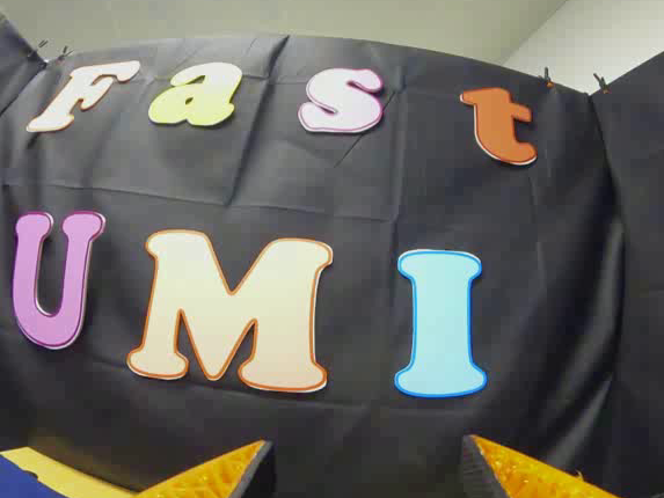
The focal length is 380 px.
Of pixel (657, 261) and pixel (303, 65), the one farther from the camera is pixel (303, 65).
The distance from the camera to pixel (216, 73) comes out to 33.2 in.
From pixel (559, 330) to pixel (154, 190) it is 36.6 in.
Between pixel (277, 58) and pixel (234, 381), the nearer to the camera turns out to be pixel (234, 381).
The distance between the lens and pixel (154, 190) is 28.6 in.
Pixel (559, 330) appears at a camera distance of 26.2 in.
The Euclidean distance from pixel (234, 381) to pixel (277, 58) measures 35.4 in.
